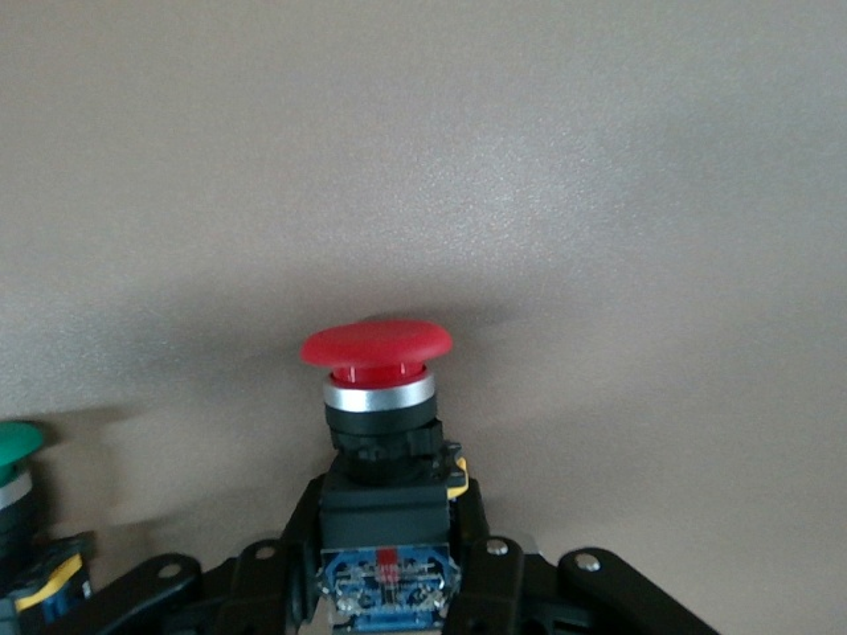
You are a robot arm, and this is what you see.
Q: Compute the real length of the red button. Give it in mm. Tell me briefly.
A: Best guess, 37 mm.
